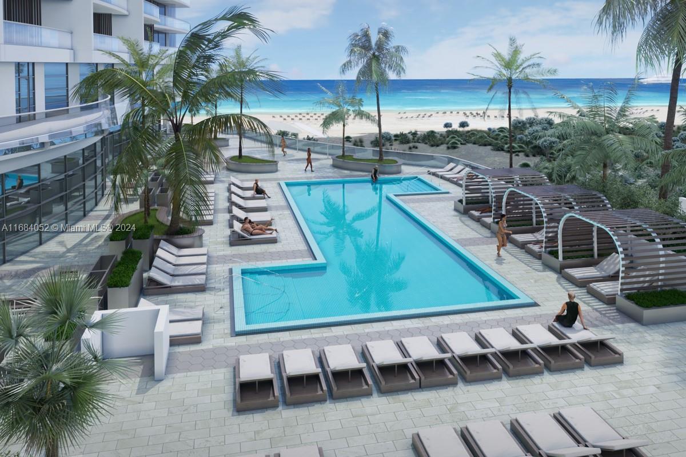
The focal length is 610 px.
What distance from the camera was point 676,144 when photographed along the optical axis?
105ft

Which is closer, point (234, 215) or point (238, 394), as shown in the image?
point (238, 394)

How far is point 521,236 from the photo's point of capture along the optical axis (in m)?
17.3

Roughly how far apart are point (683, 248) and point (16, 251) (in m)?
15.6

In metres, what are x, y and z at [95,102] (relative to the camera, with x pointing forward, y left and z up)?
(15.32, 6.24, 3.17)

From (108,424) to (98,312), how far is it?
219cm

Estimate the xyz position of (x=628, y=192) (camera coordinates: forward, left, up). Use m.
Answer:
(17.92, -8.41, 1.05)

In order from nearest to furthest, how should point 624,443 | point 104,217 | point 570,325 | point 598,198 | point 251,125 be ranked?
point 624,443, point 570,325, point 251,125, point 598,198, point 104,217

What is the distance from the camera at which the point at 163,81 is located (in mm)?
15859

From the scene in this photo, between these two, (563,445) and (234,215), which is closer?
(563,445)

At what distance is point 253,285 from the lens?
14.2m

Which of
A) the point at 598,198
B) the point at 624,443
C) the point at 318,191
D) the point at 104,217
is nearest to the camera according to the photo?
the point at 624,443

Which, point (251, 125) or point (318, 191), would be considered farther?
point (318, 191)

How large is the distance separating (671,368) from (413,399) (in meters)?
4.48

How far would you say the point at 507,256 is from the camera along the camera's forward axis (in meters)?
16.2

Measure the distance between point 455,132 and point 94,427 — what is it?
43.7 metres

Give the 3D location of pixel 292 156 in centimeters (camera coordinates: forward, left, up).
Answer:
(3409, 280, 402)

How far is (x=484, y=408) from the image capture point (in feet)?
29.5

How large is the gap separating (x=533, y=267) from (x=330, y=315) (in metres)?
5.81

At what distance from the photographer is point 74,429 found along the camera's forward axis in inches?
221

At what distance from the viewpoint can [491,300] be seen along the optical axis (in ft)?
44.8

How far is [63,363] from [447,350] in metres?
6.51

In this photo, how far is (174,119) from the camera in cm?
1541
